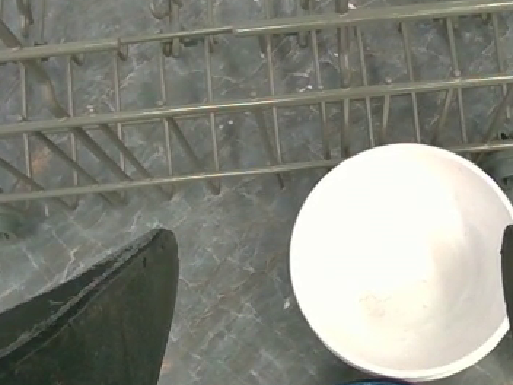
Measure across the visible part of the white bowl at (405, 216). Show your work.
True span: about 11.0 cm
Edge pixels: (388, 376), (413, 144)
Span in pixels = sqrt((413 - 388)^2 + (376 - 144)^2) = 233 px
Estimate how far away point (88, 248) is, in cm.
41.1
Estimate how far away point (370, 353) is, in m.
0.288
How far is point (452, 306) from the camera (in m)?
0.317
